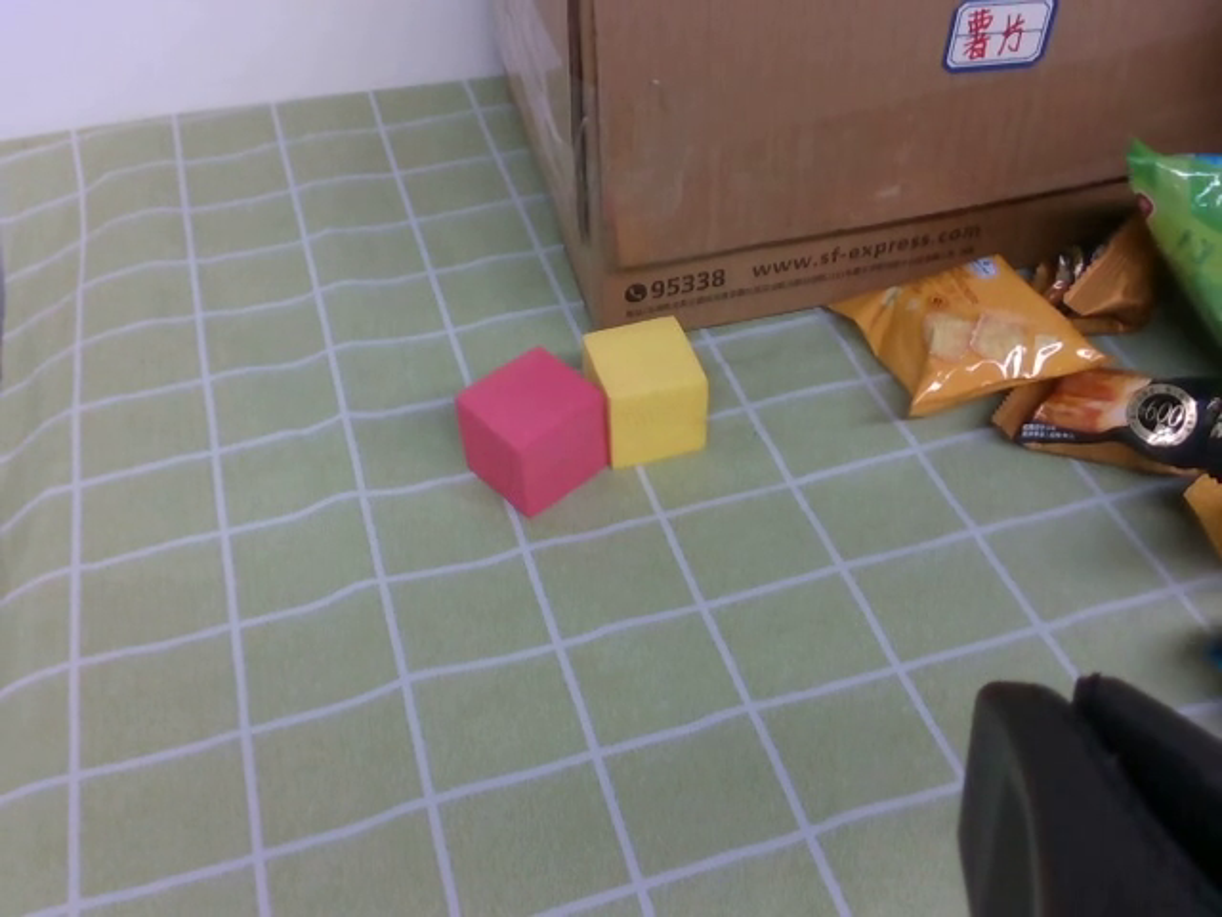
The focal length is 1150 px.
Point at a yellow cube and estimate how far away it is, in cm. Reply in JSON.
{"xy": [648, 388], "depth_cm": 39.9}
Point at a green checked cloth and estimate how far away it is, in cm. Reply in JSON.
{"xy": [289, 575], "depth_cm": 39.3}
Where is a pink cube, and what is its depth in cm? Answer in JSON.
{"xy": [531, 430], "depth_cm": 38.6}
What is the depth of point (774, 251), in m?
0.450
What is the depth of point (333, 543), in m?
0.402
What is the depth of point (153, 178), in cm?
56.6
